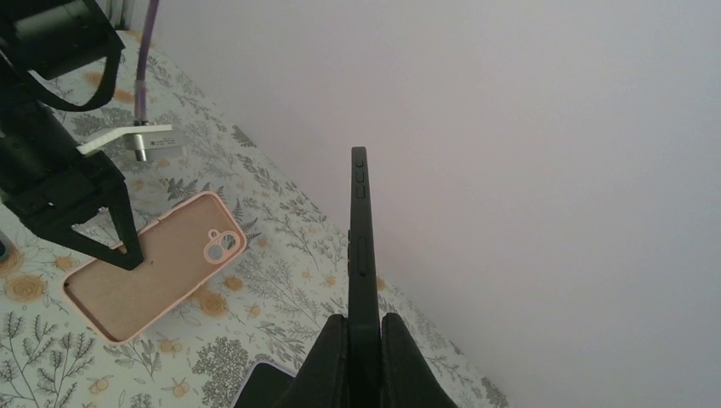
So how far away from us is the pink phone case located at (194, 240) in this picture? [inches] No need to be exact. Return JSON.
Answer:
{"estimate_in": 14}
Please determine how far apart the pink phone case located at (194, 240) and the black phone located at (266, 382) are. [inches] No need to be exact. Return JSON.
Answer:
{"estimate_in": 7}
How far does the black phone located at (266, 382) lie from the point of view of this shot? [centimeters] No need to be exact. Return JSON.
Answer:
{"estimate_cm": 40}
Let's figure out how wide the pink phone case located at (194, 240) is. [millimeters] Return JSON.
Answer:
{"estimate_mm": 66}
